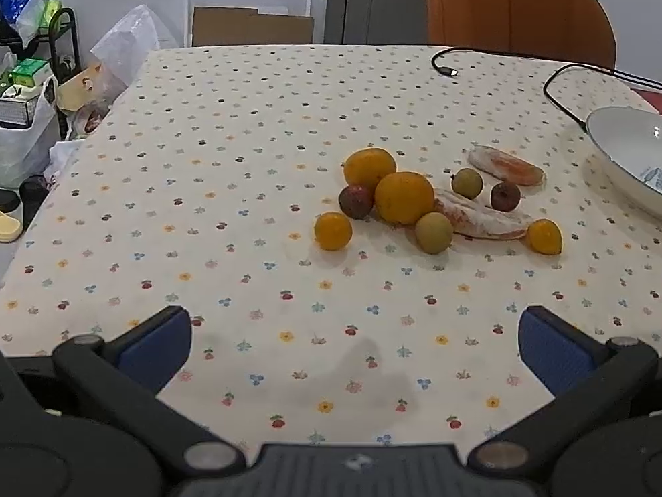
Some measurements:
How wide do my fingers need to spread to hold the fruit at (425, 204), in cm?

4.1

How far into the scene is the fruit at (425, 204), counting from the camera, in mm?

335

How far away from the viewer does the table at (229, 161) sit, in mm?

399

